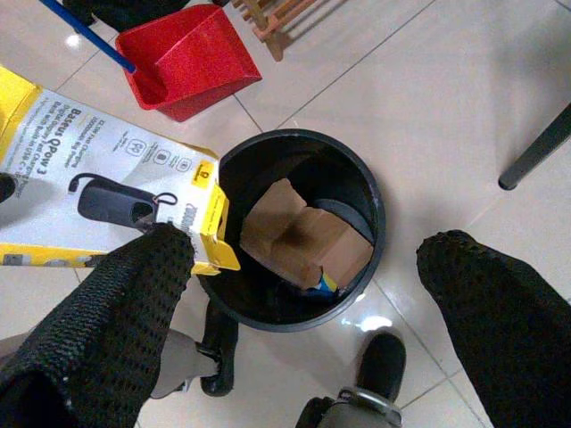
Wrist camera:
Input: What does the package at (300, 241) measure lengthwise? Answer in a sentence.
Output: Based on the photo, the length of the package at (300, 241) is estimated at 20.4 cm.
Input: Depth to the package at (300, 241), please. Answer in a sentence.
Output: The package at (300, 241) has a depth from the camera of 60.9 cm.
Input: What's the package at (300, 241)'s width? Answer in a sentence.
Output: Width-wise, the package at (300, 241) comes in at 13.4 cm.
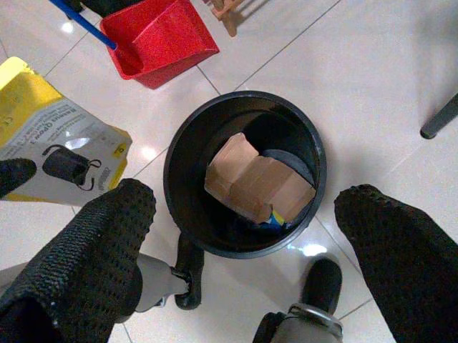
Input: Depth to the package at (255, 185), please. Answer in a sentence.
Output: The package at (255, 185) has a depth from the camera of 59.8 cm.
